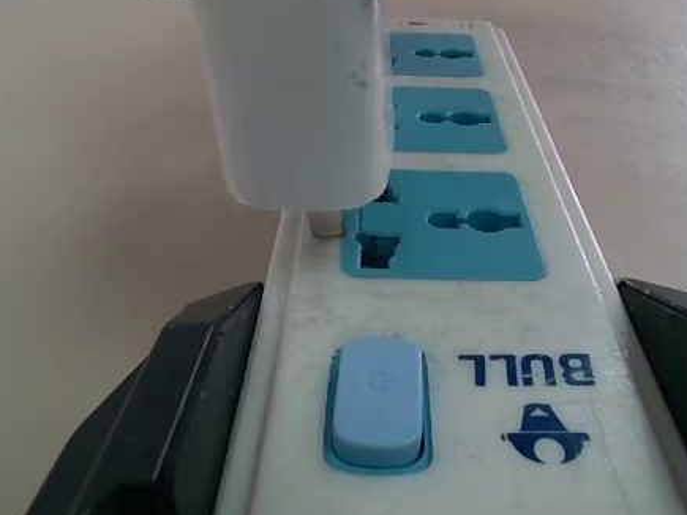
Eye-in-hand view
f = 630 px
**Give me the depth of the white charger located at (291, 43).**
roughly 0.070 metres

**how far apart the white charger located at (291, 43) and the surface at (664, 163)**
roughly 0.162 metres

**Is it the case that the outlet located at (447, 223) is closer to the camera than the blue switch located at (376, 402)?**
no

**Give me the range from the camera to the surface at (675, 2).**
roughly 0.311 metres

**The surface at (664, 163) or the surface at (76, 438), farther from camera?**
the surface at (664, 163)

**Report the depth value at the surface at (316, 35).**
roughly 0.069 metres

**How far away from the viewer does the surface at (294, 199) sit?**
roughly 0.083 metres

